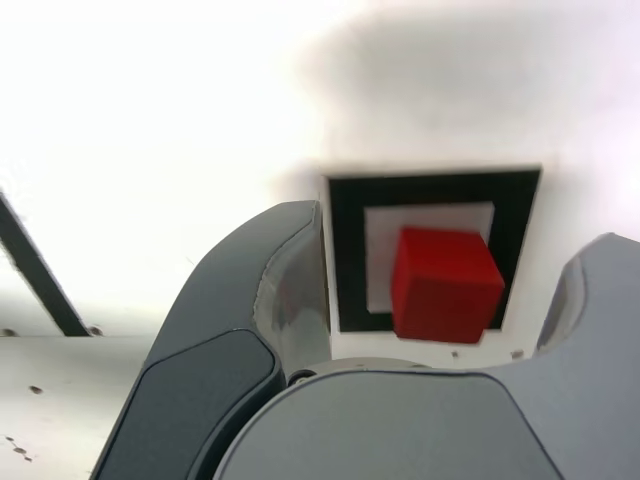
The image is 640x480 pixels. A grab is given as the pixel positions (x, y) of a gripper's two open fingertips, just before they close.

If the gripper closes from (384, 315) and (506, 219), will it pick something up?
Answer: Yes

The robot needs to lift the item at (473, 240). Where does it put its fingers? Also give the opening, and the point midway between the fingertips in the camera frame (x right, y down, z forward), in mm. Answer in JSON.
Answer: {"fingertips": [[362, 270], [508, 273]], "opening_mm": 74, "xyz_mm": [60, 16, 199]}

